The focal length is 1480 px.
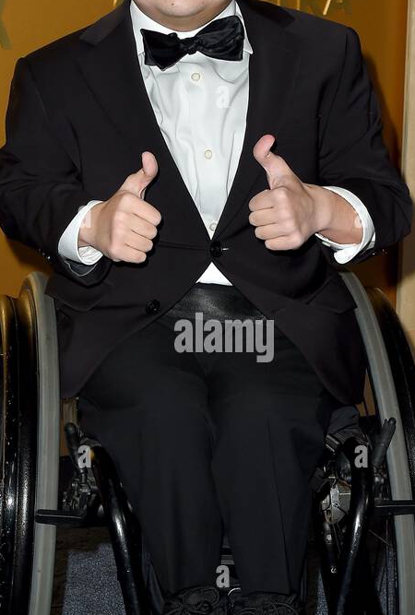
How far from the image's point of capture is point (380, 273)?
3275 mm

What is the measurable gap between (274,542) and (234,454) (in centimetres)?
11

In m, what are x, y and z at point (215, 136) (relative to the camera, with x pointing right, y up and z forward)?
(0.01, 0.22, 1.88)

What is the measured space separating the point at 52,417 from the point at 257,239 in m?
0.34

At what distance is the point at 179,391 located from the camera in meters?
1.72

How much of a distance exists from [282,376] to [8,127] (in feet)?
1.59

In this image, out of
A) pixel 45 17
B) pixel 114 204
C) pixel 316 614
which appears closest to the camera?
pixel 114 204

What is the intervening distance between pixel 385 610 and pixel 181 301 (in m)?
0.65

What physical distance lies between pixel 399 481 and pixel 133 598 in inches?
13.3

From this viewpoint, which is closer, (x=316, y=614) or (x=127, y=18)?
(x=127, y=18)

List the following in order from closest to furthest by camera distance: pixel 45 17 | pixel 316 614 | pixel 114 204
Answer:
pixel 114 204
pixel 316 614
pixel 45 17

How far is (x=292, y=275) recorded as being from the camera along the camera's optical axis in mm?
1837

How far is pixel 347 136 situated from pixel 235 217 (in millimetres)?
199

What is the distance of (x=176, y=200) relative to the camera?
182cm

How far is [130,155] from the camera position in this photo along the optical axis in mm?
1836

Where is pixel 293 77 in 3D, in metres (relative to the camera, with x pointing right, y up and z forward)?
(0.11, 0.29, 1.88)

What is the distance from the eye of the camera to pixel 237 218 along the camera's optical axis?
1.82 m

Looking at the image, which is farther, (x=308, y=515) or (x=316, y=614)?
(x=316, y=614)

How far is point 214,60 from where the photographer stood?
189 cm

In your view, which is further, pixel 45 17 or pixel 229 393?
pixel 45 17

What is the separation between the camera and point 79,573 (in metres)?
2.50

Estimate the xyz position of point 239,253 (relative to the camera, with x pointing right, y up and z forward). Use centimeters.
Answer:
(4, 7, 182)

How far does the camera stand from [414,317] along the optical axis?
3285mm
